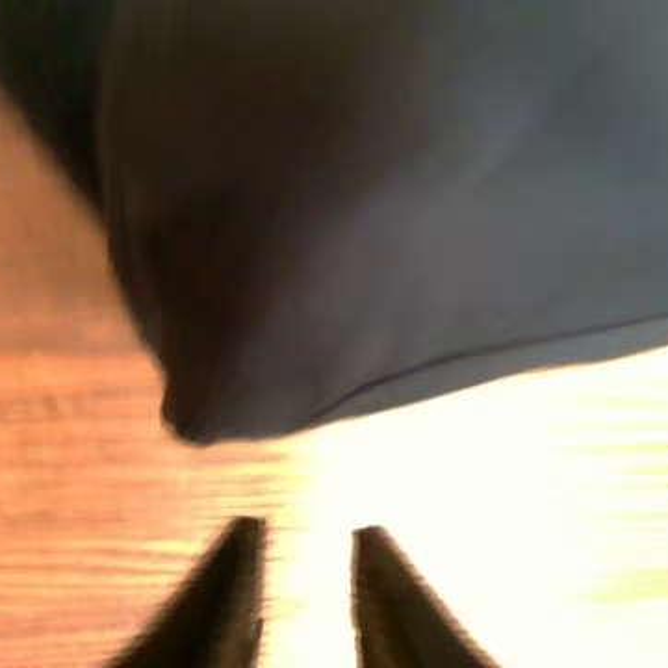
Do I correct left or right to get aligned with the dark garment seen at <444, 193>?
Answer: The side of the gripper that the dark garment seen at <444, 193> is on is the right.
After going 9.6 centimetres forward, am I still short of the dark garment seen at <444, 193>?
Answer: No.
